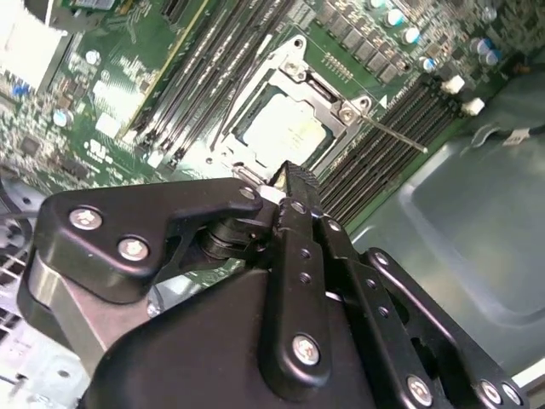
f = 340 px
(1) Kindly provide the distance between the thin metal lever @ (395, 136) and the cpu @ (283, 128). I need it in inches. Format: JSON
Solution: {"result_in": 3.0}
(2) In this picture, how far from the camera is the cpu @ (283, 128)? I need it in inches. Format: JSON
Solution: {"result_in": 8.7}
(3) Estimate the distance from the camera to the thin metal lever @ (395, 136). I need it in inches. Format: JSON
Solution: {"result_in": 8.9}
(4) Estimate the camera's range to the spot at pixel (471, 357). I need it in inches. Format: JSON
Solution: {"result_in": 3.6}
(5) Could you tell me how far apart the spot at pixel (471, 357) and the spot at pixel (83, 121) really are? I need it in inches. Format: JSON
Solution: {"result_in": 9.6}
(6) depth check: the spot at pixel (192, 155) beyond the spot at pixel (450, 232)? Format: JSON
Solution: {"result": true}
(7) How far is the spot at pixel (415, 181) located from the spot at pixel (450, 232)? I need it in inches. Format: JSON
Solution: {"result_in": 2.4}
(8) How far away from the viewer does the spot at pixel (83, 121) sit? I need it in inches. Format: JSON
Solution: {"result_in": 8.8}
